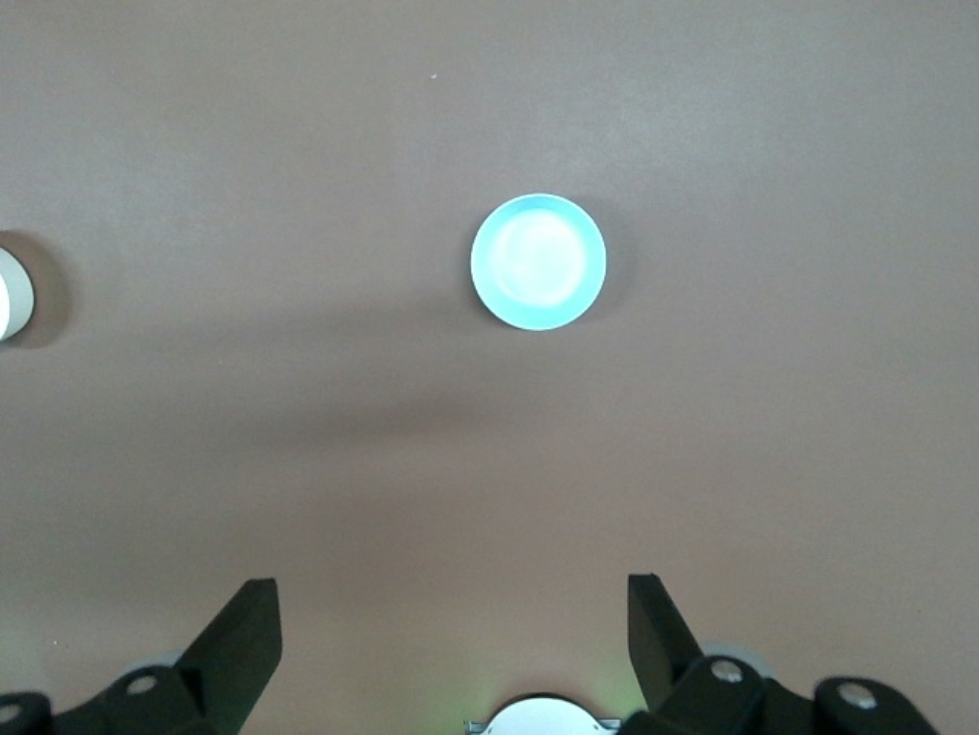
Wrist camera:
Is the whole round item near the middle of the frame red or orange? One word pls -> Neither
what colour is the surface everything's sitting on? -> It's a greyish brown.
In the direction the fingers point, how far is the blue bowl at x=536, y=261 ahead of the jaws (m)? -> 0.413 meters
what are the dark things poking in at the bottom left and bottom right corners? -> Black gripper fingers
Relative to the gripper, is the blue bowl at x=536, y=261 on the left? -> No
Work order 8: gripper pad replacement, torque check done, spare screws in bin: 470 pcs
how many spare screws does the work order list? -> 470 pcs
